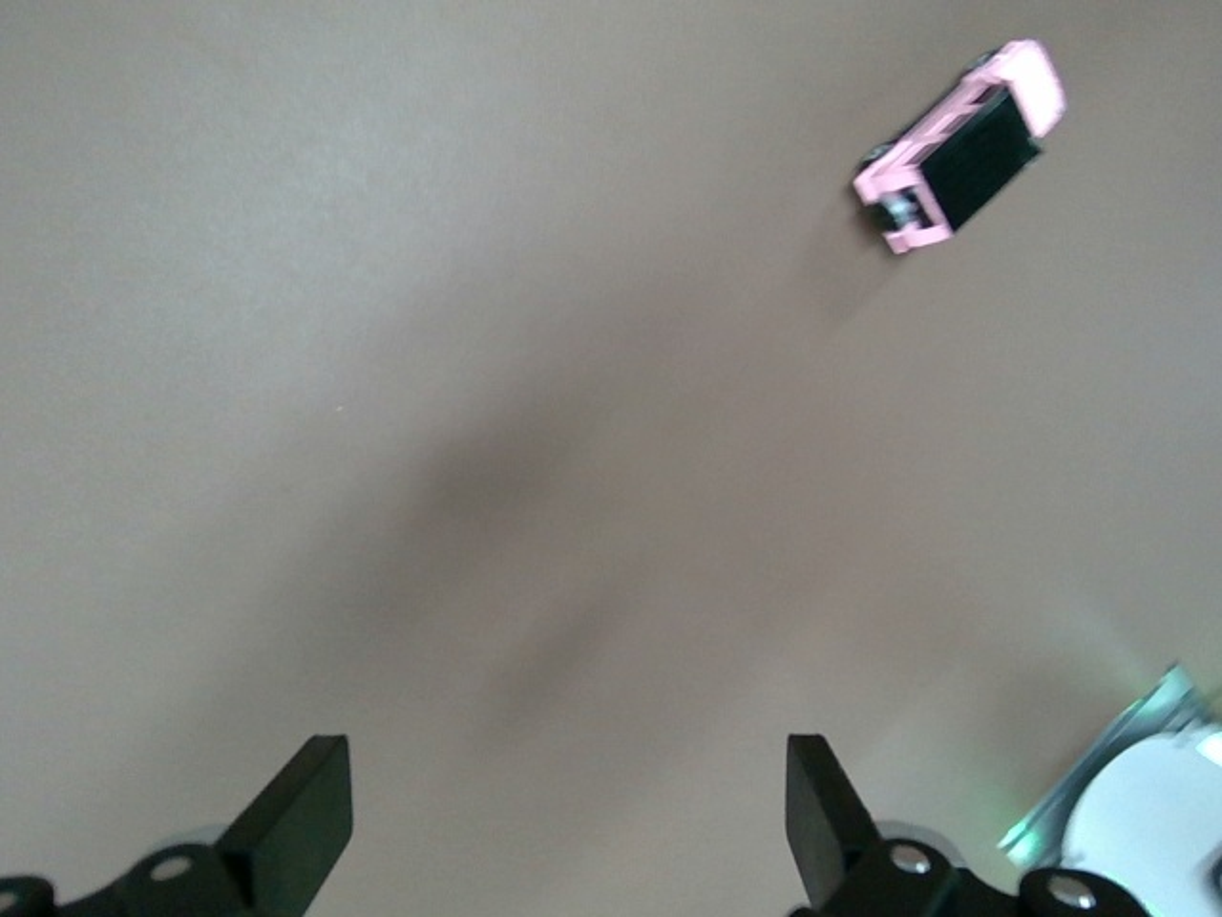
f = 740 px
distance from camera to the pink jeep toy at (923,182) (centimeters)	35.4
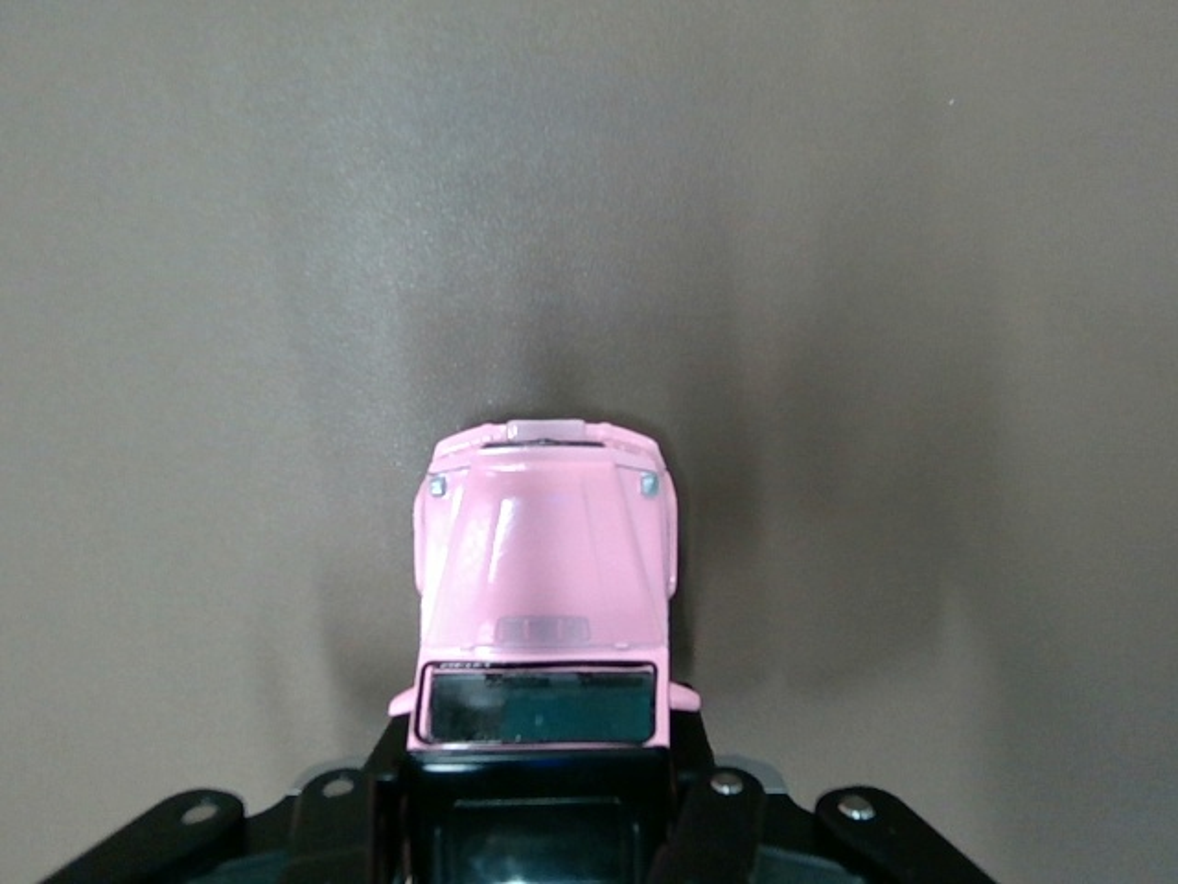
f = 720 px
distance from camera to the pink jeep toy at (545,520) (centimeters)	12.8
